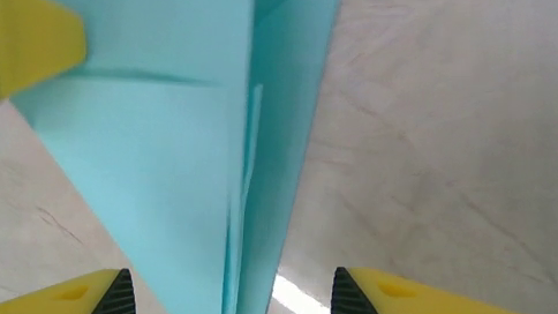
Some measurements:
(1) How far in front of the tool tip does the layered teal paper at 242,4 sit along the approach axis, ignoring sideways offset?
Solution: Approximately 2.2 in
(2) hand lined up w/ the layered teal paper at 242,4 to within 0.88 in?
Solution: No
